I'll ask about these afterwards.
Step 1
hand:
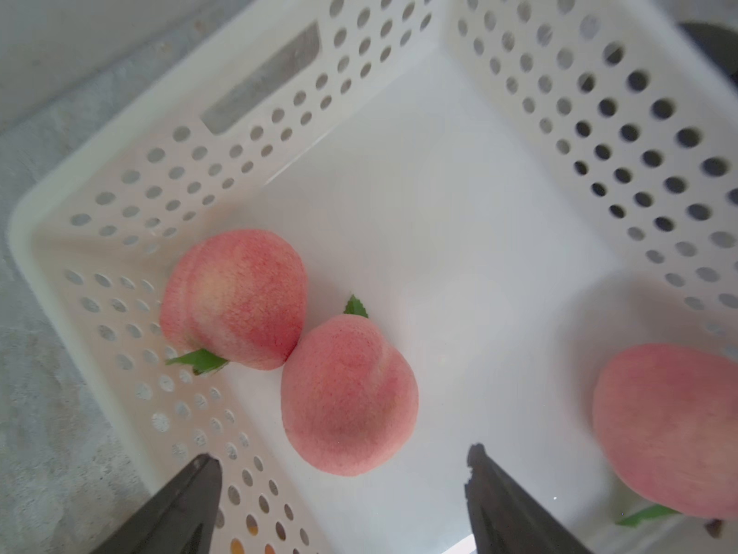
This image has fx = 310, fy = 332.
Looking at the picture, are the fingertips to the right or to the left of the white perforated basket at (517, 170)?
left
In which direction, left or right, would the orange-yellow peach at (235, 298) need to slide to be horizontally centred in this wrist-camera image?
right
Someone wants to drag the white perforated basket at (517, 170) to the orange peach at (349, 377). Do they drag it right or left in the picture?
left
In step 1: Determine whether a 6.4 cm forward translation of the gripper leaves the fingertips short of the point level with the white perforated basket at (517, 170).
Yes
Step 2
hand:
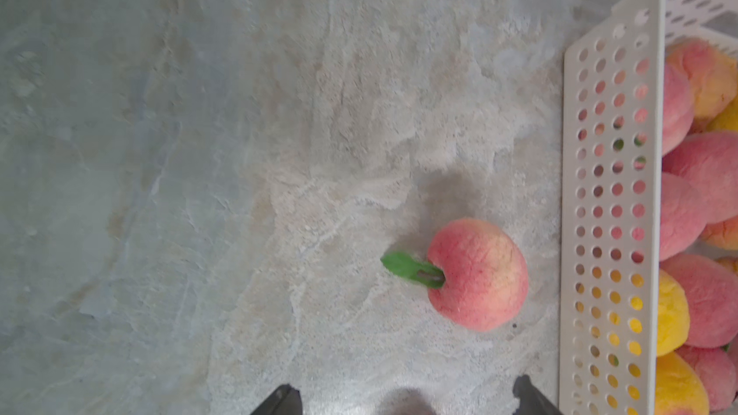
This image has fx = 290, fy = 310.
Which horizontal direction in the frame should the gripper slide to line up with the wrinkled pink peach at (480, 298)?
right
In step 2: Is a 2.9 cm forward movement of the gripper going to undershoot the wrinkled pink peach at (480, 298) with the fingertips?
Yes
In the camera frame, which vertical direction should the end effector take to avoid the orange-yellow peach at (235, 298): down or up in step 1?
down
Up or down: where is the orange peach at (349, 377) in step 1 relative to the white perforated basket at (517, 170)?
down
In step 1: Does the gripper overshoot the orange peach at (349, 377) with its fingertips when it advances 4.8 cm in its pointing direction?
Yes
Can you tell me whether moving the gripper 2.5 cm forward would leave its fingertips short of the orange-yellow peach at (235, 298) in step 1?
Yes
